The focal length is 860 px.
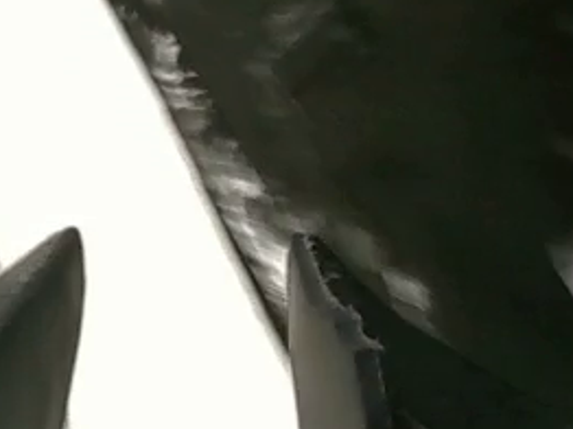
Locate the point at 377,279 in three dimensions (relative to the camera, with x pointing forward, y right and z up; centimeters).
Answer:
(28.4, 2.9, -2.1)

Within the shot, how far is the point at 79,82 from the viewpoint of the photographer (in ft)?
1.332

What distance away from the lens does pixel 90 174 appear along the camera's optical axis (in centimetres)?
40.8

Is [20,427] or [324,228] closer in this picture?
[20,427]

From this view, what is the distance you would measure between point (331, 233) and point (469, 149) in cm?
6.1

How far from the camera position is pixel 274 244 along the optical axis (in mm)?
319

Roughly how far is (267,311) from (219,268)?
3.1 centimetres

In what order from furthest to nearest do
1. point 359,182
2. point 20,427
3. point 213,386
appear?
point 213,386, point 359,182, point 20,427

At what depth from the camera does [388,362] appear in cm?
9.2

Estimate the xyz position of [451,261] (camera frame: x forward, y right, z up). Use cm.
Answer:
(26.5, 4.9, -1.4)

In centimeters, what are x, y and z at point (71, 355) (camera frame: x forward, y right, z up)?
(13.1, -3.3, -2.2)

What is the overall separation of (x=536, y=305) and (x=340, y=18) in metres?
0.109

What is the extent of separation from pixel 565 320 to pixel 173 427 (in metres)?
0.199

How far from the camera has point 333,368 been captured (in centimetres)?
9.2

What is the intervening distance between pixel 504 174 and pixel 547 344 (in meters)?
0.050

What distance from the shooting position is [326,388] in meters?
0.095

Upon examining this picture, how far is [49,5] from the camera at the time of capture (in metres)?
0.418

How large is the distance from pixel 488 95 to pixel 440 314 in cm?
6.8

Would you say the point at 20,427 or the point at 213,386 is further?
the point at 213,386

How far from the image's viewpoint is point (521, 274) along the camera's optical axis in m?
0.252

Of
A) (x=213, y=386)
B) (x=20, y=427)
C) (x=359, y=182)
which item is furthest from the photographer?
(x=213, y=386)

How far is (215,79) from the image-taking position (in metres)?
0.330
